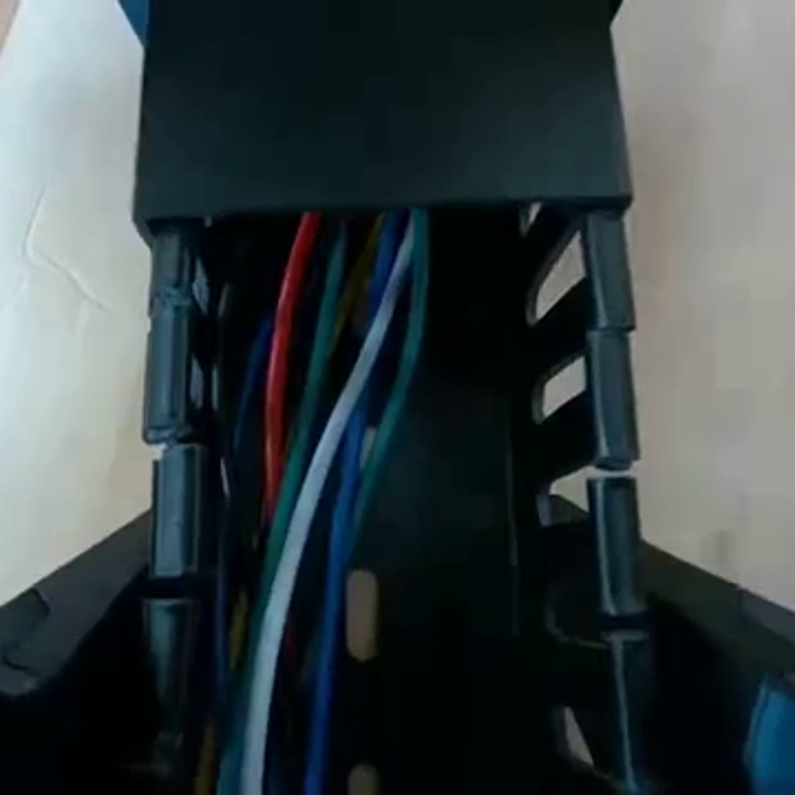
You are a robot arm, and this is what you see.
fingertips to the flat black cover at column 383, row 111 (meters)	0.06
